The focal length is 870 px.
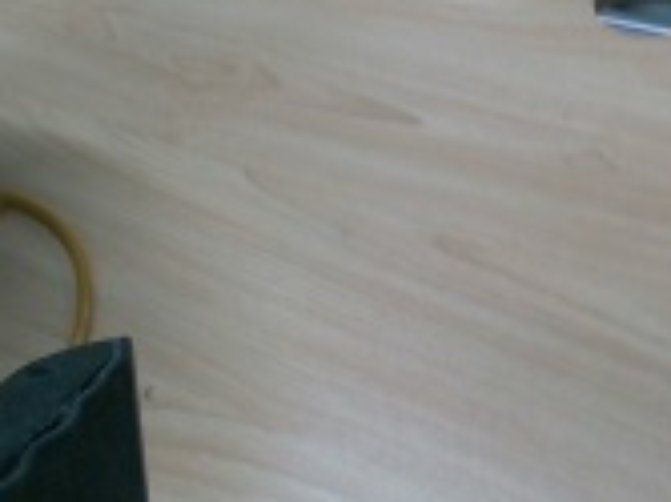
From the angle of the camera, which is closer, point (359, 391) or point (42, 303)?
point (359, 391)

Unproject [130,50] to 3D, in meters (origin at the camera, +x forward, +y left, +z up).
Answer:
(0.436, 0.096, 0.095)

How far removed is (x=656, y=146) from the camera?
1.087 ft

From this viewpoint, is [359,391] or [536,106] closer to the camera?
[359,391]

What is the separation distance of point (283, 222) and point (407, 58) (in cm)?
10.1

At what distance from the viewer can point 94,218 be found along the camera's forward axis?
0.37 m

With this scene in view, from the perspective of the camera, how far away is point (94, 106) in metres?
0.42

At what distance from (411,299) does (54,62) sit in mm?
234

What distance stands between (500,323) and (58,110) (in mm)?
237

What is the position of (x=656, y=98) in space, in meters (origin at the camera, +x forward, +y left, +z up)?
(0.347, -0.130, 0.062)

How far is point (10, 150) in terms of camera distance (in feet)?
1.35

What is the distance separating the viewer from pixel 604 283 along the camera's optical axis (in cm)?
29.8

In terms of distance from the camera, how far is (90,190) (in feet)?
1.25

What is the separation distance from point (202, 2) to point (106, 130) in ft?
0.29

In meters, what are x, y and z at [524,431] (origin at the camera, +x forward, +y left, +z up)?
(0.271, -0.061, -0.058)

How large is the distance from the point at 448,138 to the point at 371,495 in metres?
0.15

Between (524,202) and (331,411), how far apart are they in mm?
109

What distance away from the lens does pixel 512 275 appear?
30.9 centimetres

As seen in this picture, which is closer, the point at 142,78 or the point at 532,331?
the point at 532,331

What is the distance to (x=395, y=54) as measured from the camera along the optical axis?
1.299ft

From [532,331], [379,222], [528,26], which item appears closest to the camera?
[532,331]

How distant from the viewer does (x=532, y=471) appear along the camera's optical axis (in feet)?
0.86

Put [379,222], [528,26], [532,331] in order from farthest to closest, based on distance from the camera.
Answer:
[528,26] > [379,222] > [532,331]
